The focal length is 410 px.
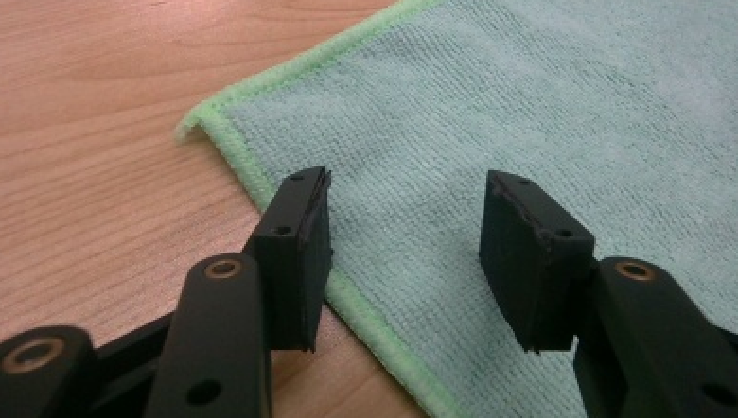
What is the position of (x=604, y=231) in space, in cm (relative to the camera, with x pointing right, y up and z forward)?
(6.8, -0.7, 11.6)

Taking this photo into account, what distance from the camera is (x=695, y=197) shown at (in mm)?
130

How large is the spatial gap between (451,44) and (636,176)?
0.07m

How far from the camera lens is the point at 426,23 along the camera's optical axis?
14.2cm

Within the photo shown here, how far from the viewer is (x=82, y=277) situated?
9.7 cm

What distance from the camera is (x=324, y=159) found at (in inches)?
4.27

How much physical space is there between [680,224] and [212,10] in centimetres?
16.5

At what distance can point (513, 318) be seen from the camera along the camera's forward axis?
83mm

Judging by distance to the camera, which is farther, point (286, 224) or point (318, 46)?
point (318, 46)

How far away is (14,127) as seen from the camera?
0.359 feet

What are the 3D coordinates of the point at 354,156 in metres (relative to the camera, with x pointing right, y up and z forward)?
(-0.004, 0.014, 0.111)

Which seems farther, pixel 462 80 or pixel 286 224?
pixel 462 80

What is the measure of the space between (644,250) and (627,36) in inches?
4.02

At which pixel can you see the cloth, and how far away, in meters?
(549, 106), 0.138 meters

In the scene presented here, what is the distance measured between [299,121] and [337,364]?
2.50 inches

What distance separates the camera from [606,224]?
0.12 metres

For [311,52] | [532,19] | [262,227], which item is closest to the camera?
[262,227]

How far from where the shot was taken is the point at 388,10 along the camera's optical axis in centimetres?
14.4
